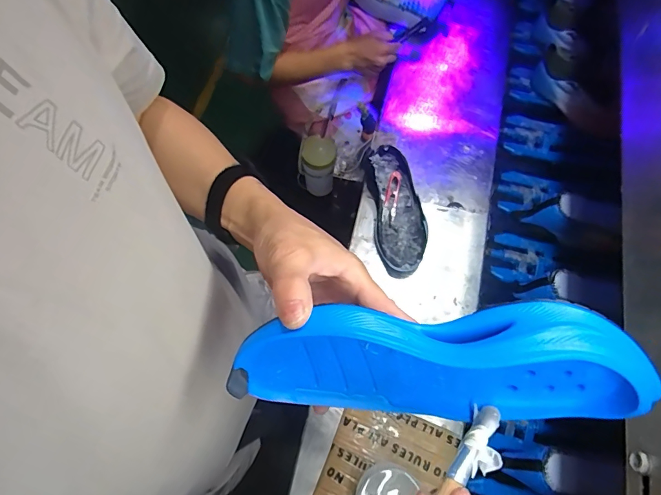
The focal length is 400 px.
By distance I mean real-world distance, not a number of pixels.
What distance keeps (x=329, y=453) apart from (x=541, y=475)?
0.974ft

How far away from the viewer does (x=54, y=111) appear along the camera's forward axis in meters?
0.229

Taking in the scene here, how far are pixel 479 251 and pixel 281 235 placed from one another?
1.771 ft

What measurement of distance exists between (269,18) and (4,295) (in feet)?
2.489

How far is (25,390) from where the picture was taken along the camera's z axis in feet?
0.665

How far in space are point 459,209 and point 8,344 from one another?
703mm

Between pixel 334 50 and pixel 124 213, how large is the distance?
721 millimetres

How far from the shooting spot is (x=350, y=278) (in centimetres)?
30.0

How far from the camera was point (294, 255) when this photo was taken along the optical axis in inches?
11.13

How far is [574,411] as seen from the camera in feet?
0.816

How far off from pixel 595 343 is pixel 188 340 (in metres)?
0.273

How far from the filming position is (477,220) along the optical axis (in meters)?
0.750

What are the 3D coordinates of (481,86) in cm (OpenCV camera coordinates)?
(33.2, -35.1, 88.9)

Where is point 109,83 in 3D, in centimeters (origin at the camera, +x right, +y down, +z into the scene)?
(-15.2, -11.3, 28.4)

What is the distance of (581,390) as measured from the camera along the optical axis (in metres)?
0.247

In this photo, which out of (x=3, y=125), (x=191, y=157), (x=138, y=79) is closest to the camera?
(x=3, y=125)

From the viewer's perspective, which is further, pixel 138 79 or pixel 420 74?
pixel 420 74

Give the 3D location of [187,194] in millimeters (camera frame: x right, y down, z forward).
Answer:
(-135, -50, 384)

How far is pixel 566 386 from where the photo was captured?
24.9cm

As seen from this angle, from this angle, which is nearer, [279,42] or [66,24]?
[66,24]

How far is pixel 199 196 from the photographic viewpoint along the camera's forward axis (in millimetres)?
382

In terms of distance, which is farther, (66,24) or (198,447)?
(198,447)

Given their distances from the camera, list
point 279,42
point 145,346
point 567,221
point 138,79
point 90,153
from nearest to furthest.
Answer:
1. point 90,153
2. point 145,346
3. point 138,79
4. point 567,221
5. point 279,42
